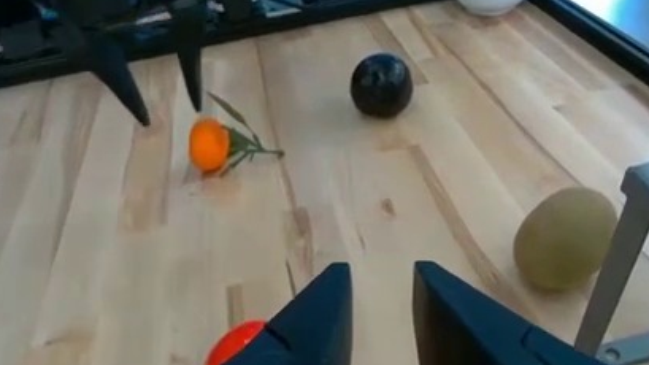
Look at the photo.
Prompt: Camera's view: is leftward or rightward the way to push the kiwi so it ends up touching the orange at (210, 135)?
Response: Leftward.

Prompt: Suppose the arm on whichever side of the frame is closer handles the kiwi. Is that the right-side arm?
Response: Yes.

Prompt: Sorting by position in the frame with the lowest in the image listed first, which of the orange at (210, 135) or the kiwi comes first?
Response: The kiwi.

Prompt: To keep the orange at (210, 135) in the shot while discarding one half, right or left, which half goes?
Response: Right.

